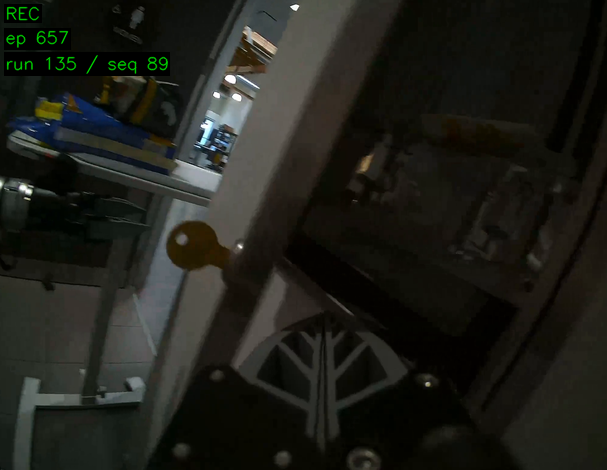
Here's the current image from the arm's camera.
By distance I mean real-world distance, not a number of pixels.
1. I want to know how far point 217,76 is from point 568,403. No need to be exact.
The real-world distance between point 217,76 and point 568,403 is approximately 2097 mm.
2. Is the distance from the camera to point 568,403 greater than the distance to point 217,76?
no
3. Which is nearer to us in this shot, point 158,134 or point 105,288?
Of point 158,134 and point 105,288, the lower depth value goes to point 158,134.
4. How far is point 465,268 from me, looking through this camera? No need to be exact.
Along the camera's viewing axis, point 465,268 is 220 mm out.
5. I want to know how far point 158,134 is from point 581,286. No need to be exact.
Taking depth into account, point 158,134 and point 581,286 are 729 mm apart.
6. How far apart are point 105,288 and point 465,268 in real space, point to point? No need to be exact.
Going straight from point 105,288 to point 465,268 covers 1039 mm.
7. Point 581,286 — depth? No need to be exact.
From the lens, point 581,286 is about 181 mm away.
